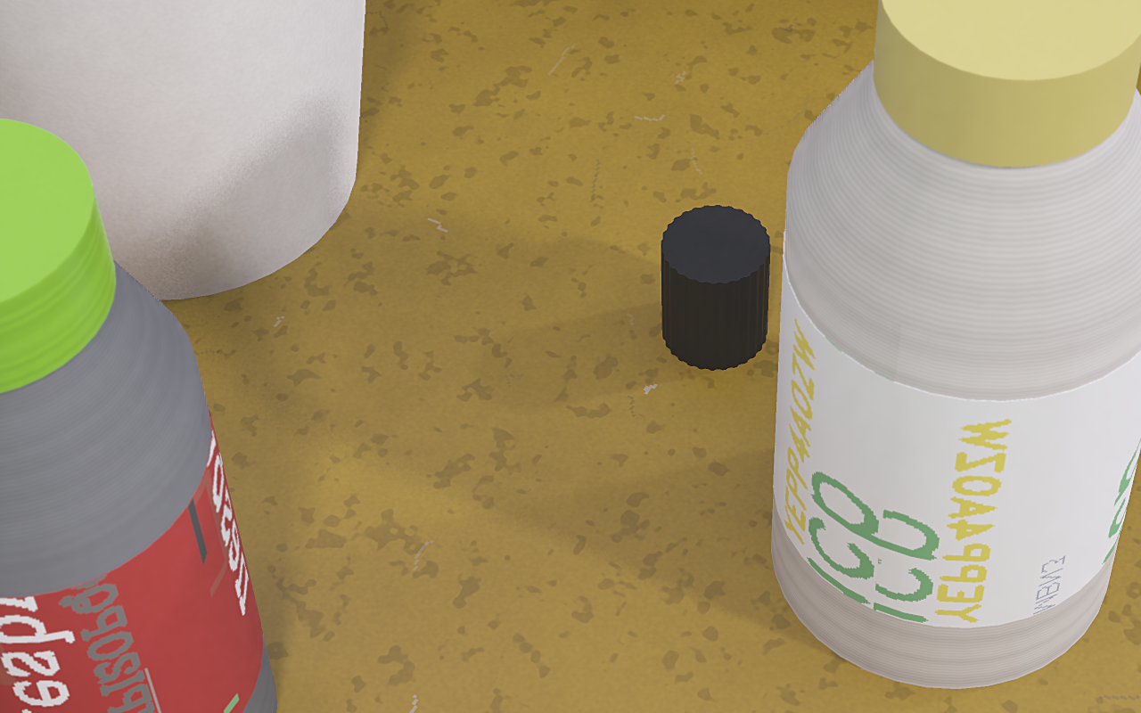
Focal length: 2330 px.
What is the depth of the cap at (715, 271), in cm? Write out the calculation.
True size ≈ 2.5 cm
Endpoints: (715, 205), (715, 369)
Apparent size = 369 − 205 = 164 px
Depth = focal length × true size ÷ apparent size = 2330 × 2.5 ÷ 164 = 35.5 cm
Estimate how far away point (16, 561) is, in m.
0.260
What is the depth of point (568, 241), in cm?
38.2
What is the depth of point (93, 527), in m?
0.261
